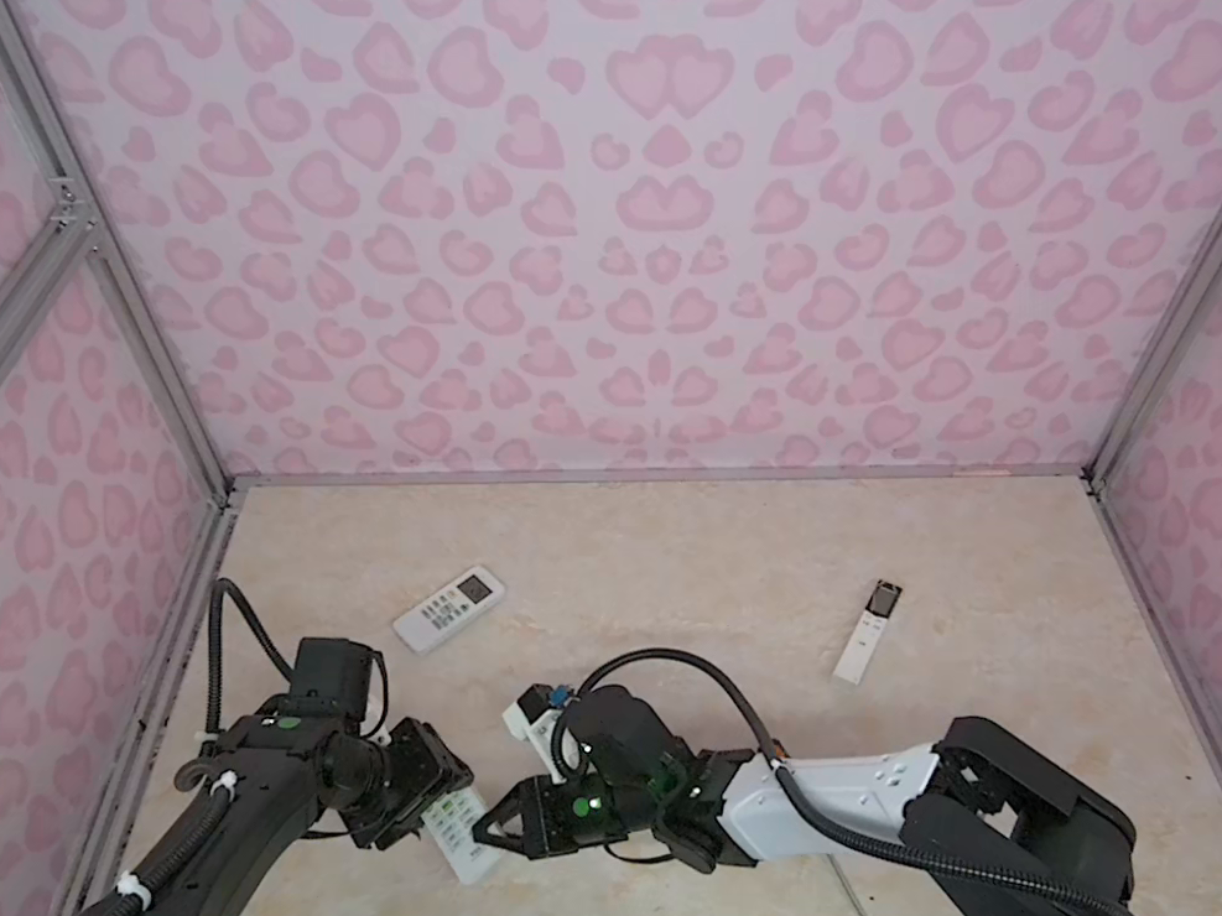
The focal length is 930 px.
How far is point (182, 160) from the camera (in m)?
0.93
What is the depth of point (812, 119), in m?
0.92
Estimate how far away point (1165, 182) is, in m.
0.97
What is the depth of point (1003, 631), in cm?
108.3
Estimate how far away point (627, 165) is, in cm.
95.0
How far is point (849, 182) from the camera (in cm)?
96.7
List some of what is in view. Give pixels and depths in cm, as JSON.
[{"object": "slim white remote with display", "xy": [872, 622], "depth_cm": 105.9}]
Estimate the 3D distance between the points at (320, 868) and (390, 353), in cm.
59.1
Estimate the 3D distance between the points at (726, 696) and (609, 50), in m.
0.61
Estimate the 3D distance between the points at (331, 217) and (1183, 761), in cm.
106.6
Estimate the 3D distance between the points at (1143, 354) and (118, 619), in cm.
125.0
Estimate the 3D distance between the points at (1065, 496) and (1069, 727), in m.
0.36
